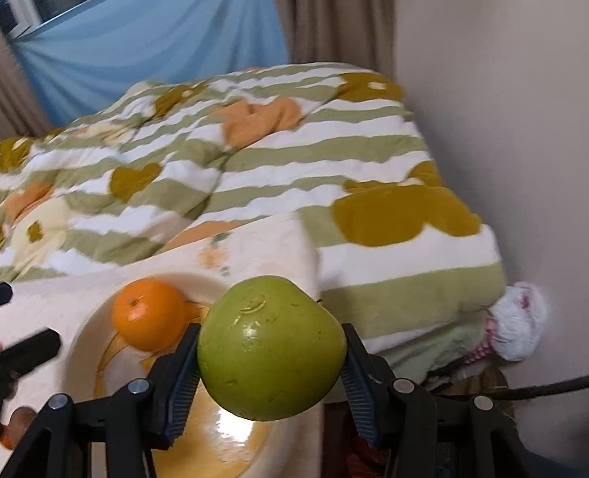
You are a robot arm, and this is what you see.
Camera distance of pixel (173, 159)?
It's about 23.1 inches away.
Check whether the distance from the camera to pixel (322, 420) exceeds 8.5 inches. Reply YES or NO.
NO
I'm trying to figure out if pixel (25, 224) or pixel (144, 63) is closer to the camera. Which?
Pixel (25, 224) is nearer the lens.
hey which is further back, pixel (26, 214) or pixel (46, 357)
Pixel (26, 214) is the more distant one.
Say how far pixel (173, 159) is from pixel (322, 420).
About 23.4 inches apart.
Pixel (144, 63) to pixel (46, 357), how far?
My estimate is 56.9 inches.
